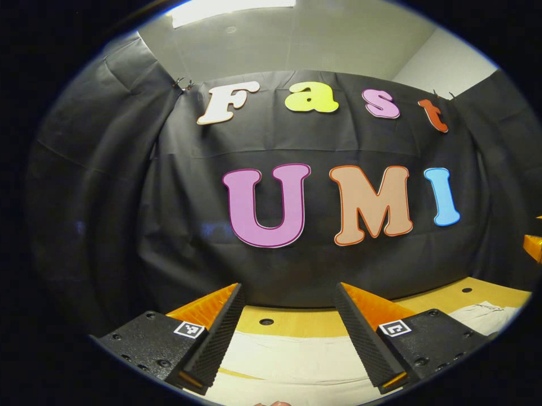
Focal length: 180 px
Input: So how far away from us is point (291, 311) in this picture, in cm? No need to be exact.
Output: Looks like 59 cm.
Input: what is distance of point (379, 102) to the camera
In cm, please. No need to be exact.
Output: The camera is 58 cm from point (379, 102).
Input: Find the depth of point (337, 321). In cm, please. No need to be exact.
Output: It's roughly 47 cm from the lens.
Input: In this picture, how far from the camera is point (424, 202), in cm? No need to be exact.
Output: Depth: 51 cm.
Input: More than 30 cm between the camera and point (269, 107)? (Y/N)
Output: Y.
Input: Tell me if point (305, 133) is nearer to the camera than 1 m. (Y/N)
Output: Y.
